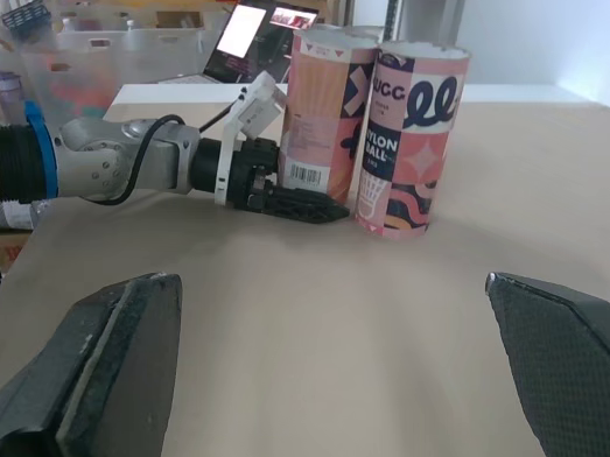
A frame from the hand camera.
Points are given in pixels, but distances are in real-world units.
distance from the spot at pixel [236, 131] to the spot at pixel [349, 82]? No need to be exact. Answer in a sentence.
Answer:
The segment joining the spot at pixel [236, 131] and the spot at pixel [349, 82] has a length of 98mm.
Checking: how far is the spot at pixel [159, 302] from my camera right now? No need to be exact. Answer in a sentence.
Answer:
From the viewpoint of this photo, the spot at pixel [159, 302] is 82mm away.
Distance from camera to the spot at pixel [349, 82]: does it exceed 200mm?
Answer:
Yes.
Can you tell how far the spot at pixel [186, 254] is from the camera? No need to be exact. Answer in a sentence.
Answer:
The photo places the spot at pixel [186, 254] at a depth of 354mm.
